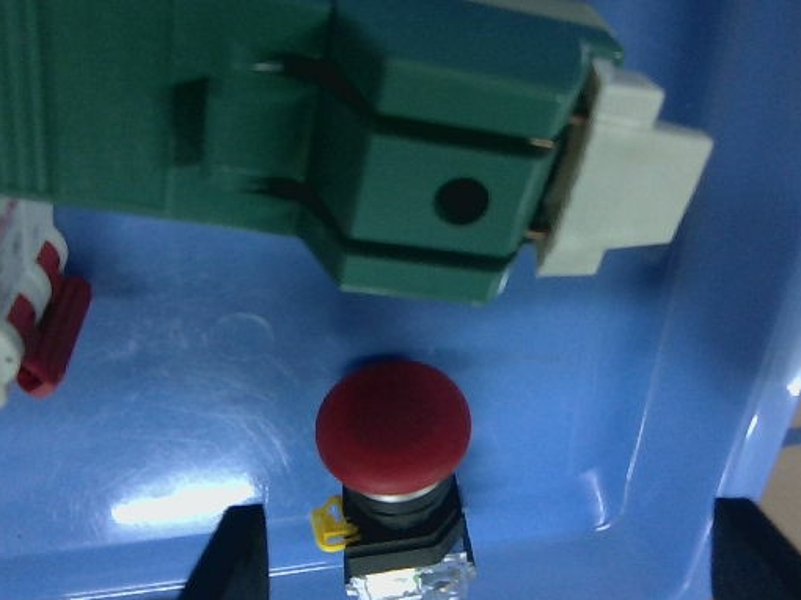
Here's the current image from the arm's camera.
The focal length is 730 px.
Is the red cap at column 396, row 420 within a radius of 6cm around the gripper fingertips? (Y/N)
Y
